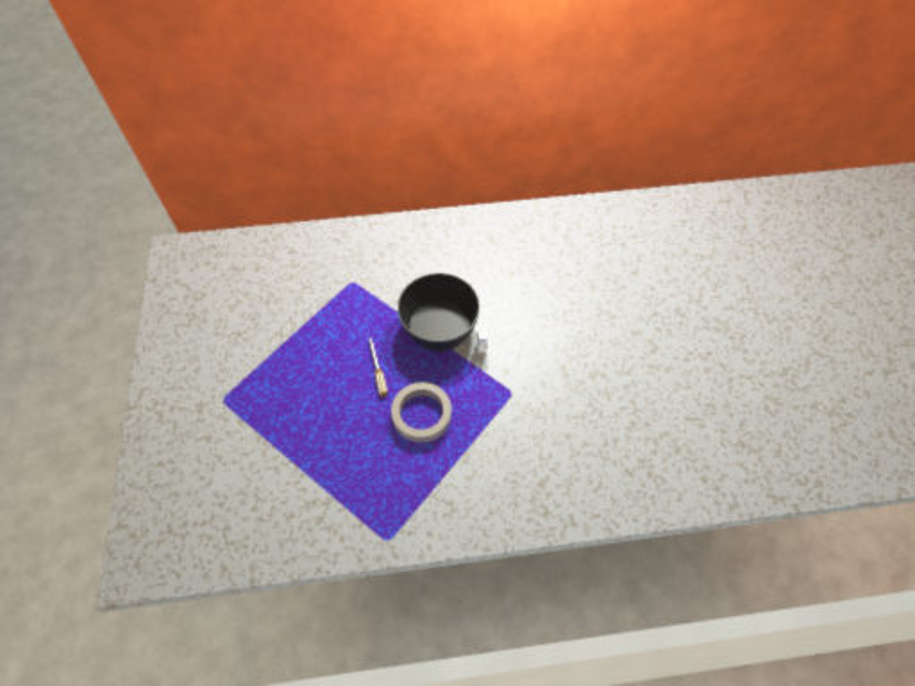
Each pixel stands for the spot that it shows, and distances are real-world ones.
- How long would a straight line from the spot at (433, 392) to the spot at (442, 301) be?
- approx. 20.6 centimetres
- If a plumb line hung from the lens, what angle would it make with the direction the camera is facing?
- approx. 31°
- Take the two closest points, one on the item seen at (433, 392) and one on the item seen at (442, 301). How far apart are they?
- approx. 6.5 centimetres
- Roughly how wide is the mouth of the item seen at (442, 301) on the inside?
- approx. 14.4 centimetres
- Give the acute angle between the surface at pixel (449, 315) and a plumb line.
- approx. 89°
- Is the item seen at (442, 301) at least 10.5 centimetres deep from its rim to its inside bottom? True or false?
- false
